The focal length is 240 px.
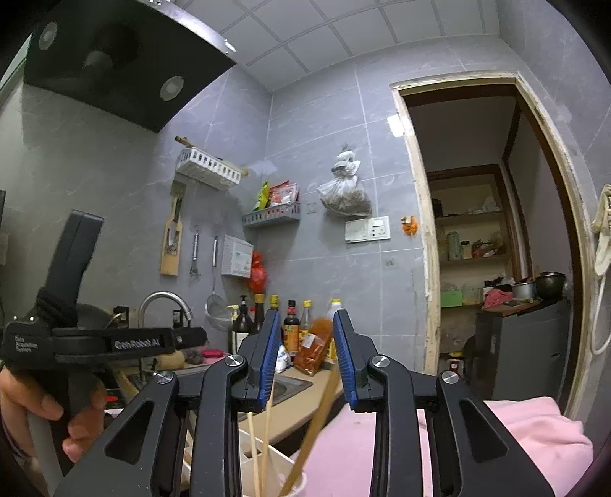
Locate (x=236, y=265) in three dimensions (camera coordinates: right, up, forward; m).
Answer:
(-0.265, -0.039, 0.912)

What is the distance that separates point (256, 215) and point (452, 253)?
1663mm

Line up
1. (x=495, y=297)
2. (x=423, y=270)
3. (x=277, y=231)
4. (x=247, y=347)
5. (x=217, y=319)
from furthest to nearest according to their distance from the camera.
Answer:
(x=495, y=297) > (x=277, y=231) > (x=217, y=319) > (x=423, y=270) > (x=247, y=347)

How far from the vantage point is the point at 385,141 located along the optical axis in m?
0.86

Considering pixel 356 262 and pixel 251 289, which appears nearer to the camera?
pixel 356 262

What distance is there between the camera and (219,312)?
881 mm

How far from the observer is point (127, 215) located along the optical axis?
599 mm

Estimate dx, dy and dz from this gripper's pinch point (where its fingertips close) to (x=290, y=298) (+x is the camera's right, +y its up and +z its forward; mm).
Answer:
(-56, -144, 855)

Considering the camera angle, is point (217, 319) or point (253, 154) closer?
point (217, 319)

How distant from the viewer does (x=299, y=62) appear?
1.07 m

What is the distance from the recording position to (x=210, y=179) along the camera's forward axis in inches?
33.20

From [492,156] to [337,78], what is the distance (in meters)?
1.59

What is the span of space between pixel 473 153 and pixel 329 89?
1.51 m

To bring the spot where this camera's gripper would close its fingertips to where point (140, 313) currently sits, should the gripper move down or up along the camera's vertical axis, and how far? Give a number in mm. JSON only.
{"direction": "down", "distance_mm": 117}

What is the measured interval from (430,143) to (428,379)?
2.17 metres

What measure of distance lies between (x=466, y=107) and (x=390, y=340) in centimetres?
164.9

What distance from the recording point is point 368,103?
0.93 metres

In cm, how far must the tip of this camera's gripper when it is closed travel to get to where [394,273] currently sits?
71.7

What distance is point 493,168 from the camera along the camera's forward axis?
4.910 ft

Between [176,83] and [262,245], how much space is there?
807 mm

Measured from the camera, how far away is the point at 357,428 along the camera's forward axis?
1.109 feet

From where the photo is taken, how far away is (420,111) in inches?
51.25

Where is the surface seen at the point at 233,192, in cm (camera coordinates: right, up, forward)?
(-31.8, 28.9, 102.3)

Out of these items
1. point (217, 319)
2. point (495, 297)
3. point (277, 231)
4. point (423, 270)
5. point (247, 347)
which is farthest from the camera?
point (495, 297)

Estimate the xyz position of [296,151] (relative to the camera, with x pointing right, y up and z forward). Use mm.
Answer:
(-31, 521, 1103)

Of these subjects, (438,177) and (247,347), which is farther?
(438,177)

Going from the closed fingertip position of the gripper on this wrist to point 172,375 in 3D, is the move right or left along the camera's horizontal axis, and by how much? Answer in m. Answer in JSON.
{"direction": "left", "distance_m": 0.045}
